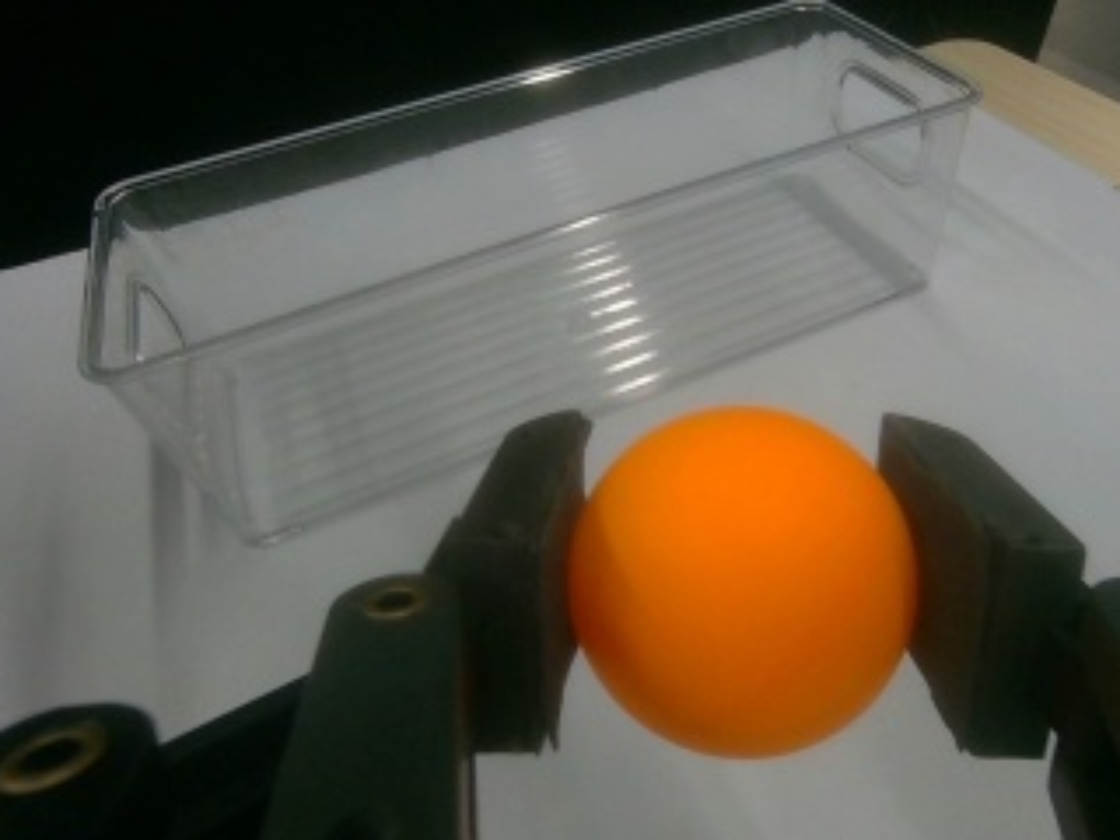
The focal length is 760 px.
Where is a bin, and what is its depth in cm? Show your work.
Pixel: (530, 260)
Edge pixels: (110, 387), (961, 144)
Size in pixels = √((961 - 110)² + (387 - 144)²) = 885 px
Real size ≈ 24.4 cm
Depth = focal length × real size / size in pixels = 760 × 24.4 / 885 = 21.0 cm
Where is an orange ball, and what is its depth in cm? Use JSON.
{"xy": [740, 579], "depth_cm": 6.6}
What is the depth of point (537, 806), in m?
0.172
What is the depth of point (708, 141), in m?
0.311
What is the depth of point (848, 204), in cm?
23.6
